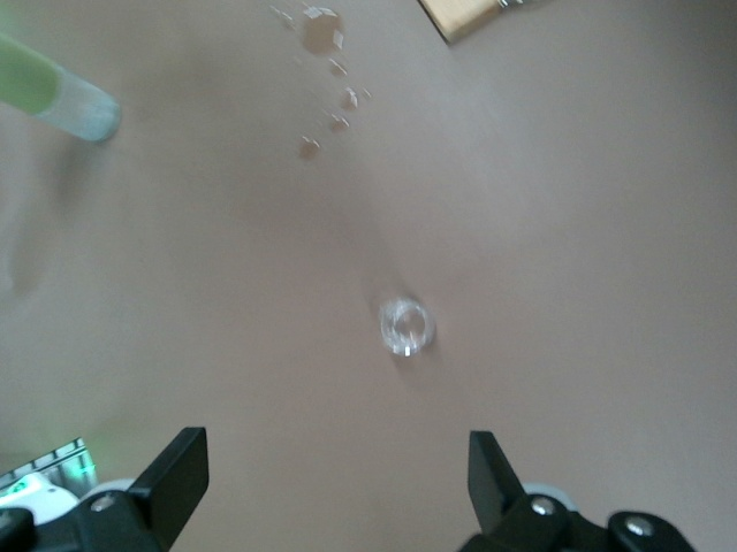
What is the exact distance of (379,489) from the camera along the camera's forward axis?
1.503 feet

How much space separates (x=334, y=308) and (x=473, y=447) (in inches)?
14.20

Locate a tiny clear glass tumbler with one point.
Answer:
(404,324)

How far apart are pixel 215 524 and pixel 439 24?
2.008ft

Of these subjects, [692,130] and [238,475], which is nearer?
[692,130]

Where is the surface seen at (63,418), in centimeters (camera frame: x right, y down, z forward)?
(-40.9, 18.6, 58.7)

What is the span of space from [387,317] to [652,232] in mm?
267

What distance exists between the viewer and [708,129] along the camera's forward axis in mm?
407

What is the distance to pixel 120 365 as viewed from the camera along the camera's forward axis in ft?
1.872

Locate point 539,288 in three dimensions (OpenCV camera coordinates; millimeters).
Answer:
(164, 10, 435)

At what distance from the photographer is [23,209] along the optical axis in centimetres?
64.7

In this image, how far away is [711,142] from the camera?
40.6 centimetres

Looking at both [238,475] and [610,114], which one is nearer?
[610,114]

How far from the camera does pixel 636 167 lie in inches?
16.59

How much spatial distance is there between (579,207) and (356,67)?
0.296m

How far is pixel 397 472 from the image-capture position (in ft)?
1.492

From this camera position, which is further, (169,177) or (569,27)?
(169,177)

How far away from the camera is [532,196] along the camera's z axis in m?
0.446
